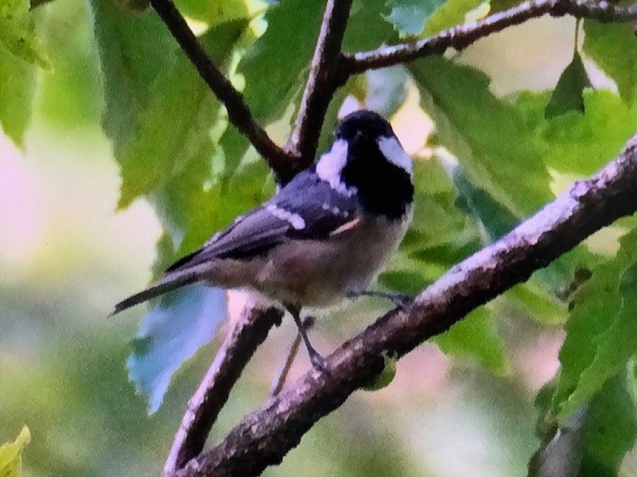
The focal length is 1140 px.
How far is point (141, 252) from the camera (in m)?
0.466
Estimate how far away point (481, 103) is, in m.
0.310
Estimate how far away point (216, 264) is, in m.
0.350
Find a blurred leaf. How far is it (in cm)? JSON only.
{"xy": [175, 120], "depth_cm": 31.2}
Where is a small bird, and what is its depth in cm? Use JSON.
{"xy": [313, 229], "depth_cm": 36.3}
